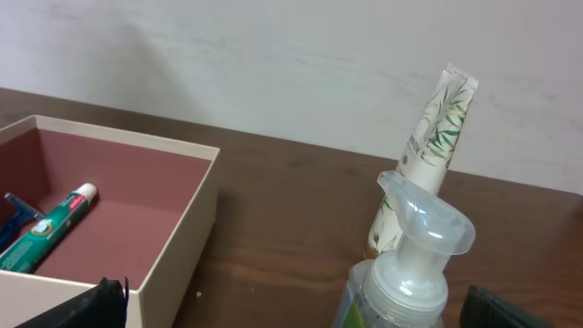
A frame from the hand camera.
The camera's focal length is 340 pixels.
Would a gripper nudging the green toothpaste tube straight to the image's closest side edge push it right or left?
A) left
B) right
A
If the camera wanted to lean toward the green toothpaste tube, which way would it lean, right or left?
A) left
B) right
A
